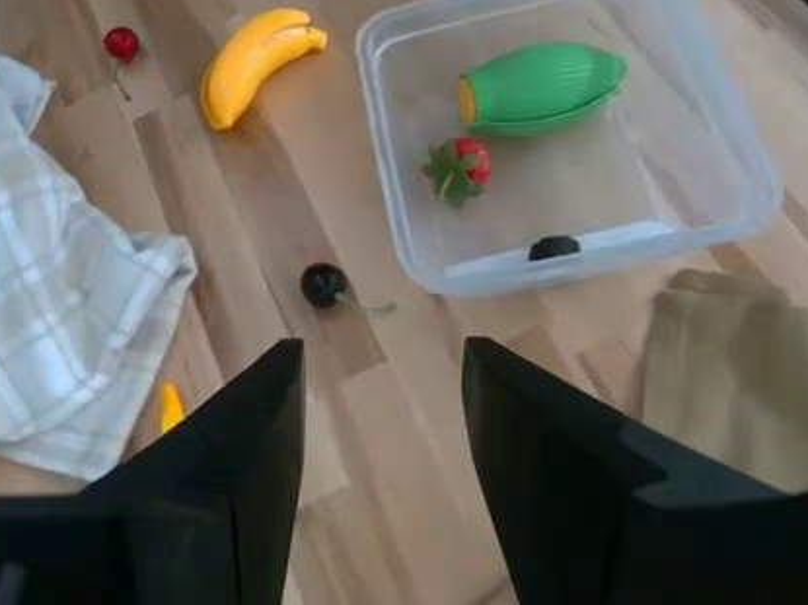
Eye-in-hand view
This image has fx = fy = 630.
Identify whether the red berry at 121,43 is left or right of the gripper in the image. left
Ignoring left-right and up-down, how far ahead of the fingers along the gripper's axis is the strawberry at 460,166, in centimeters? approximately 24.0 cm
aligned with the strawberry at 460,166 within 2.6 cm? no
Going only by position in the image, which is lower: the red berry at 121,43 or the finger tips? the finger tips
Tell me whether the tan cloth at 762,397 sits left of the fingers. no
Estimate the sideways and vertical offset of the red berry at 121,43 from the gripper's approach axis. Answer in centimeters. left: 15.9 cm; up: 4.0 cm
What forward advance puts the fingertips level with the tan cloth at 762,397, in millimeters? approximately 157 mm
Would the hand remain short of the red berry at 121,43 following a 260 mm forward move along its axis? yes
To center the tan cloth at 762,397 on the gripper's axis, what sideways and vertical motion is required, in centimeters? right: 19.2 cm; down: 11.1 cm
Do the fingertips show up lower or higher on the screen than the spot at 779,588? higher
